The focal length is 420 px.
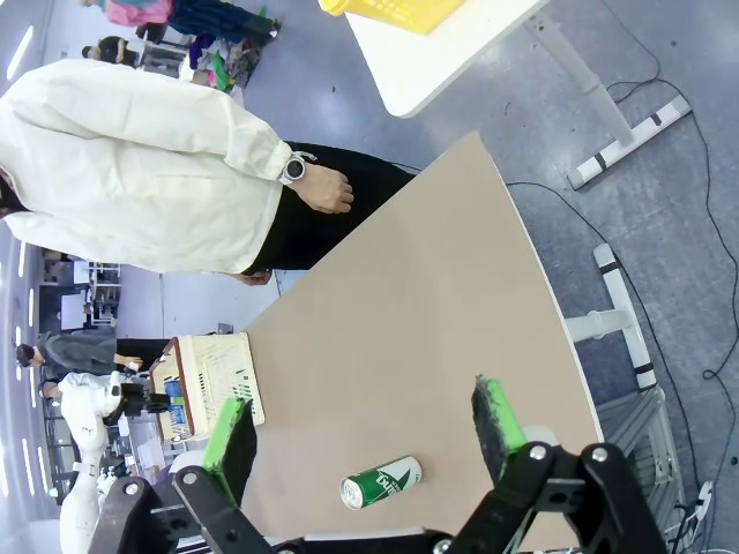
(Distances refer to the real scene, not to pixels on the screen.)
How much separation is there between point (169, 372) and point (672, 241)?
1.64 metres

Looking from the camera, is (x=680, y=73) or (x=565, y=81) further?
(x=565, y=81)

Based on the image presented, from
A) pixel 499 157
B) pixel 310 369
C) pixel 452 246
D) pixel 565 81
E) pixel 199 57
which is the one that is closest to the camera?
pixel 452 246

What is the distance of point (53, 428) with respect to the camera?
5459 millimetres

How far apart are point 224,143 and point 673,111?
138.3cm

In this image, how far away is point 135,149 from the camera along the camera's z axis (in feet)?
2.22

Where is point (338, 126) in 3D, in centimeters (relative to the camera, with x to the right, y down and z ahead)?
(-18.1, -99.4, 244.6)

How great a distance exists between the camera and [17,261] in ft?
17.71

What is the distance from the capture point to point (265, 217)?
86.4 centimetres

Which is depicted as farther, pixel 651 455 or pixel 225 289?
pixel 225 289

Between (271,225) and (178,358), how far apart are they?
423mm

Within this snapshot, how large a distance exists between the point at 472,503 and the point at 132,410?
92.1cm

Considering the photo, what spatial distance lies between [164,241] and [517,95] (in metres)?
1.47

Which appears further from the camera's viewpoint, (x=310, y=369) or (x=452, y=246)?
(x=310, y=369)

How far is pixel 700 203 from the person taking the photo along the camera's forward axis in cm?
101.8

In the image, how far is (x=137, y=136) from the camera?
2.113 ft

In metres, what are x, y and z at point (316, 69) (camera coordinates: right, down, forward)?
(-0.364, -1.541, 2.665)

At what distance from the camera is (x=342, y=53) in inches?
96.31

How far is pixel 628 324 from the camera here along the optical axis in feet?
3.89

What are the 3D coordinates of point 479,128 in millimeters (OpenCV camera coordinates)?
(489, -691, 1686)

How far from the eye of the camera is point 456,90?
5.809ft

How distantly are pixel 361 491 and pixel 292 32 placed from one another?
136.01 inches

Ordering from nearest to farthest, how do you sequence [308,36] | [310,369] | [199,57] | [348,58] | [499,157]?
[310,369], [499,157], [348,58], [308,36], [199,57]
